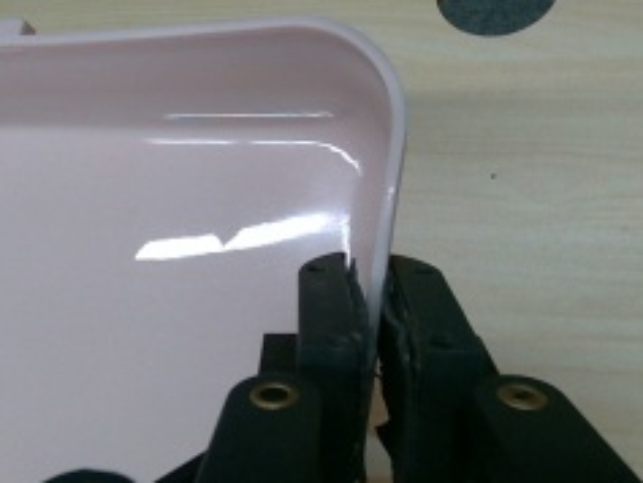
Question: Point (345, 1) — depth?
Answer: 26.5 centimetres

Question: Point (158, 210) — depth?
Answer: 16.3 centimetres

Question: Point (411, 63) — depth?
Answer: 24.6 centimetres

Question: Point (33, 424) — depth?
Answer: 14.7 centimetres

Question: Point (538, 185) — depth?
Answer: 21.7 centimetres

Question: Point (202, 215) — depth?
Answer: 16.0 centimetres

